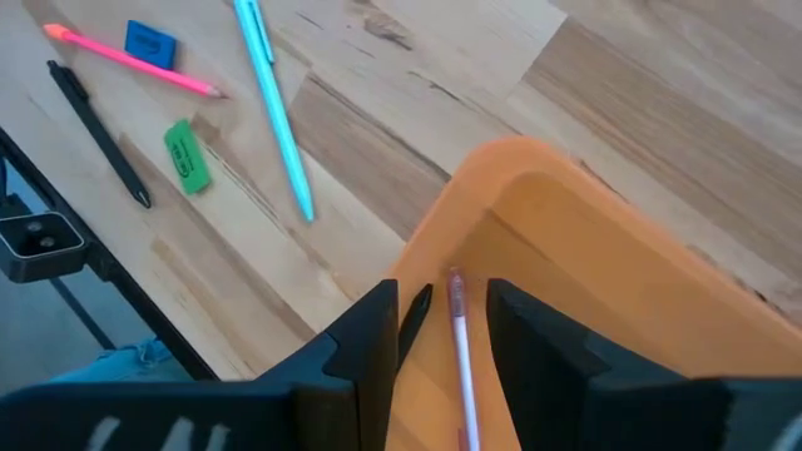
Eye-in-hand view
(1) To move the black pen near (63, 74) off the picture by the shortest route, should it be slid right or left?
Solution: left
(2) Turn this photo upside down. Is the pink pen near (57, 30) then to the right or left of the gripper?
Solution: right
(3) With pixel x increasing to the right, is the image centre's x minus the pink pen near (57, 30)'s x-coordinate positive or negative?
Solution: positive
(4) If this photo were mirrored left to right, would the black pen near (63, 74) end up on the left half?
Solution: no
